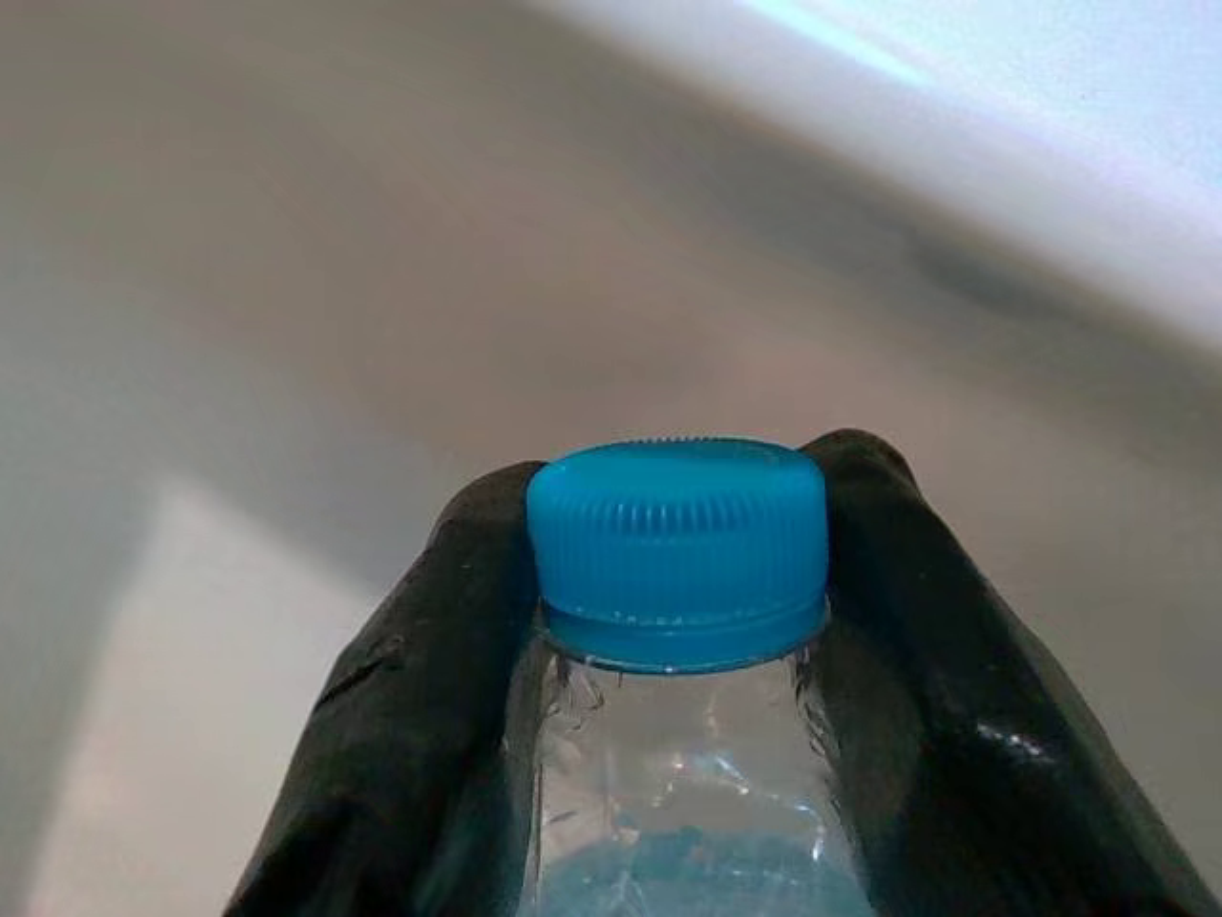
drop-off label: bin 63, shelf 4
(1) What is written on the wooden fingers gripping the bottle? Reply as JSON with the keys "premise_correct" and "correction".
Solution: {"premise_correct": false, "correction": "The fingers are black and look rubbery, not wooden, and no writing is visible on them."}
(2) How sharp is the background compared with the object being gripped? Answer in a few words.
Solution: Blurry, much softer
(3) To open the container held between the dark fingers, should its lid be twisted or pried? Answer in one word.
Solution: Twisted
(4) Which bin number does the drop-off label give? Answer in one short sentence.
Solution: The label gives bin 63.
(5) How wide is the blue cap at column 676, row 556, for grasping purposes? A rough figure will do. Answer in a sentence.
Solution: The physical width of the blue cap at column 676, row 556 comes out to 3cm.
